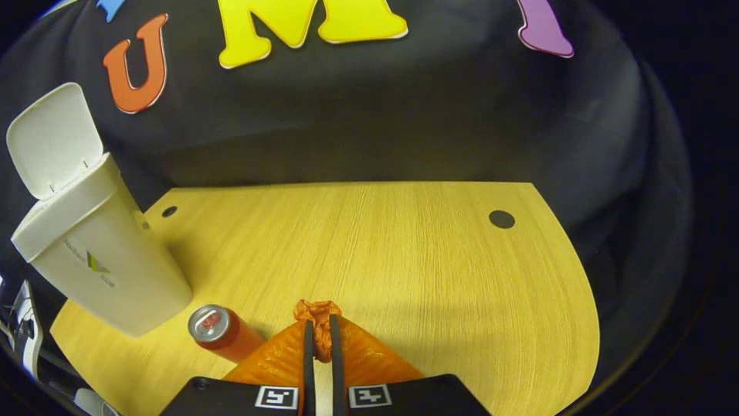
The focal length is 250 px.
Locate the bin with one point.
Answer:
(96,266)

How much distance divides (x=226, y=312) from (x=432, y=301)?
0.255m

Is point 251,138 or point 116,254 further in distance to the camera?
point 251,138

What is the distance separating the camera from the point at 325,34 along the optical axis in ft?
1.001

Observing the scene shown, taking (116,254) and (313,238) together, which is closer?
(116,254)

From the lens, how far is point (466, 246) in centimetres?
39.0

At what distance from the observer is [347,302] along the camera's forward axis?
315mm

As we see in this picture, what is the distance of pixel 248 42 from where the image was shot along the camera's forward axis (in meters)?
0.308

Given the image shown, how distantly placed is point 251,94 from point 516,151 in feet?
1.806

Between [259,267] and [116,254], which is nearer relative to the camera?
[116,254]

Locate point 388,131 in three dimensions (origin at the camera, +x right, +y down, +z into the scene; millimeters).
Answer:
(40, -164, 450)

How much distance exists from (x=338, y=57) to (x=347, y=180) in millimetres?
307

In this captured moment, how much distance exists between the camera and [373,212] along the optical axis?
1.566ft

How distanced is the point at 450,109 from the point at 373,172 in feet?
0.750

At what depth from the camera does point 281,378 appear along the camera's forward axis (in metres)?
0.068

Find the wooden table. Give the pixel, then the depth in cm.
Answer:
[405,266], 36.5 cm

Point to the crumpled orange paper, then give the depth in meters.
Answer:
[319, 311], 0.135 meters

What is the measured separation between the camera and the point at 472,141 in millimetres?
453

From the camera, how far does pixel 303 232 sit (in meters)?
0.438

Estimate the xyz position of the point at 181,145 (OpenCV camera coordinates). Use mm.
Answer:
(-456, -184, 469)

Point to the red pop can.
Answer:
(219,332)
